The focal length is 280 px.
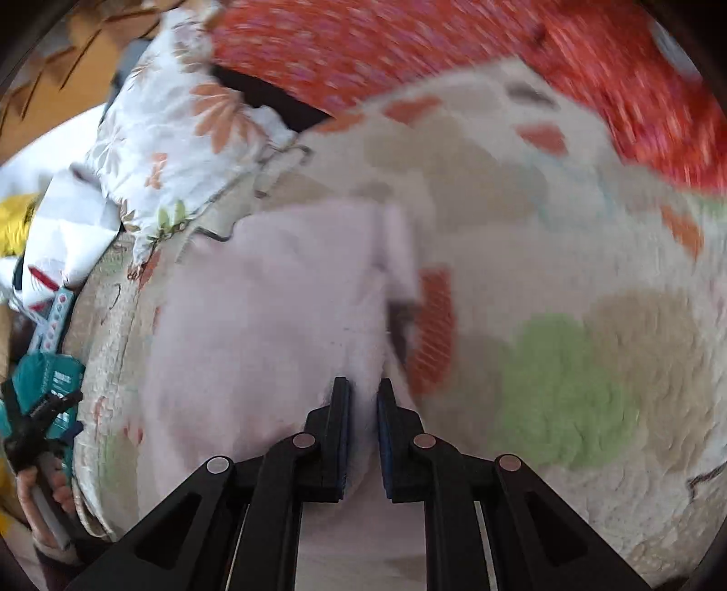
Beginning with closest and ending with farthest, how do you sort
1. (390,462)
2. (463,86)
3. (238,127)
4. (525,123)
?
(390,462) → (525,123) → (463,86) → (238,127)

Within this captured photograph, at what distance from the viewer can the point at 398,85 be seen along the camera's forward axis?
38.0 centimetres

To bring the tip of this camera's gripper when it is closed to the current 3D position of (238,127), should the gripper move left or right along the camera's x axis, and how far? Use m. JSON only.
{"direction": "left", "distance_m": 0.203}

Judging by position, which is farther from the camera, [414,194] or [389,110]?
[389,110]

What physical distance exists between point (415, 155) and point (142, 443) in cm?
46.1

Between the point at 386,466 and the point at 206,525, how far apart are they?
0.053 m

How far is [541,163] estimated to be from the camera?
194 millimetres

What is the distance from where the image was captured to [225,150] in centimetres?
37.3

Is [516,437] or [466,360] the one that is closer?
[516,437]

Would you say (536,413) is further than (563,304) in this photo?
No

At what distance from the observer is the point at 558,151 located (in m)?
0.191

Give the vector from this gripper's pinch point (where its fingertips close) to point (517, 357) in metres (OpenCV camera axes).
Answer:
(0.090, -0.011, 0.012)

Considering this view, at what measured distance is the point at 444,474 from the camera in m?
0.062

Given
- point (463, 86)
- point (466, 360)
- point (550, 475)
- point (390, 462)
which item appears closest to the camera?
point (390, 462)

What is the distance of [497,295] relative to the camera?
0.165 m

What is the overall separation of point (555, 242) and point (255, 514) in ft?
0.735

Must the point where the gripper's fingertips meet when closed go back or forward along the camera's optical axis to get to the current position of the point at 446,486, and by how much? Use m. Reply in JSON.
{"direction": "back", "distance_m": 0.072}

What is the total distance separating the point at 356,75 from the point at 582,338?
20.34 inches

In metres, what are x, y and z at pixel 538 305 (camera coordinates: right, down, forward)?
(0.113, -0.005, 0.150)

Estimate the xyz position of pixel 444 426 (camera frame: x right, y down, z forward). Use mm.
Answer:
(47, 62, 139)

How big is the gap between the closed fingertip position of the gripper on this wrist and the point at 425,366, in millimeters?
51

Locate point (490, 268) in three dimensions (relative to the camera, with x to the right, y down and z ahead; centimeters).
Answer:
(9.0, -3.0, 17.6)

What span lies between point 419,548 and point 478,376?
0.335 feet

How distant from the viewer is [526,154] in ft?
0.672

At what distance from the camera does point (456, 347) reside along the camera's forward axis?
0.160m

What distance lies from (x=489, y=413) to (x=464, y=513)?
3.81 inches

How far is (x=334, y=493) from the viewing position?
63mm
